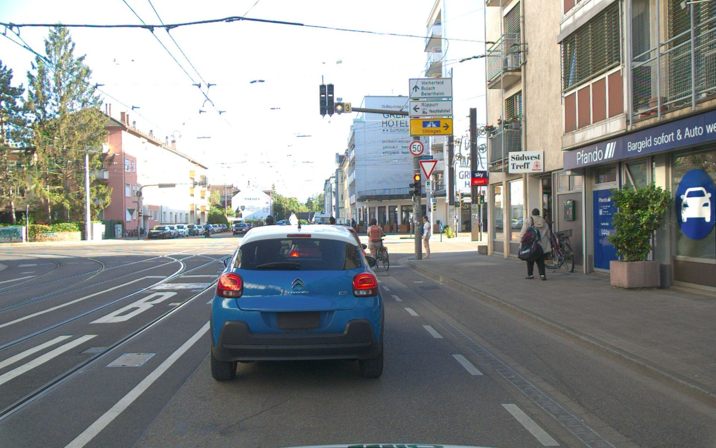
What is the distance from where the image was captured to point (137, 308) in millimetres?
10833

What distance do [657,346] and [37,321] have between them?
352 inches

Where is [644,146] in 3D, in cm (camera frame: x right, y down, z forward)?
(533, -133, 1143)

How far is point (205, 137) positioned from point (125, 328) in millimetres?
61876

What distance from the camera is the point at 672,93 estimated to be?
11.4 metres

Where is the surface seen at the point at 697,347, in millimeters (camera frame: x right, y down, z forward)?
(3673, 1325, 6626)

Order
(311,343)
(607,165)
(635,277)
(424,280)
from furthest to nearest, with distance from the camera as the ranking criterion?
1. (424,280)
2. (607,165)
3. (635,277)
4. (311,343)

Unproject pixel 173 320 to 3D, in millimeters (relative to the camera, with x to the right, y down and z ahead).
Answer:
(-2999, 1503, 9503)

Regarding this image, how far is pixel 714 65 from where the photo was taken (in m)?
9.43

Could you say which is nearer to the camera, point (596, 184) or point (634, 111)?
point (634, 111)

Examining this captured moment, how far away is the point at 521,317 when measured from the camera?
31.5ft

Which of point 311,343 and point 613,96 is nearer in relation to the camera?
point 311,343

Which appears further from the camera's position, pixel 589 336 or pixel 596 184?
pixel 596 184

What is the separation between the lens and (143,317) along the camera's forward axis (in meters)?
9.87

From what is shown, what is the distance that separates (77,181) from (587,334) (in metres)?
70.2

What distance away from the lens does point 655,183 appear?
1210 centimetres

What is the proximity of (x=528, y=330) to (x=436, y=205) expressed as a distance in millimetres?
59613

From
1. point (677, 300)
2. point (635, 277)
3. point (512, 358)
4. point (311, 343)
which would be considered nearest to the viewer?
point (311, 343)

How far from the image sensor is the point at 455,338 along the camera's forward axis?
8.12 m

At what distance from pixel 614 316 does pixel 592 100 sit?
20.2 feet

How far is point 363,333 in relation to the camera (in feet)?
18.2

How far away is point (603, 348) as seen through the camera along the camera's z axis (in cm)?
704

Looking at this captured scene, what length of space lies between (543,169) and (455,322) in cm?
935
